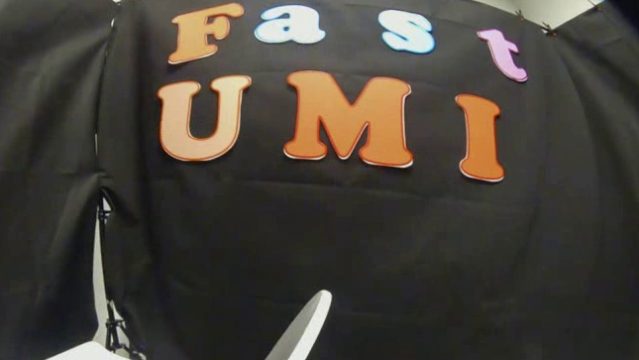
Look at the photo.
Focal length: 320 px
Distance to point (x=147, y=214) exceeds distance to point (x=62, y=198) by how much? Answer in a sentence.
Point (x=147, y=214) sits 236 mm further back.
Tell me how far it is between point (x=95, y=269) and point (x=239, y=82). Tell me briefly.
980 mm
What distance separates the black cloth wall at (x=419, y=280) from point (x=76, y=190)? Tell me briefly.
Somewhere around 1167 mm.
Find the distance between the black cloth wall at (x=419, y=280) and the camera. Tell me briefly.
856 mm, roughly.
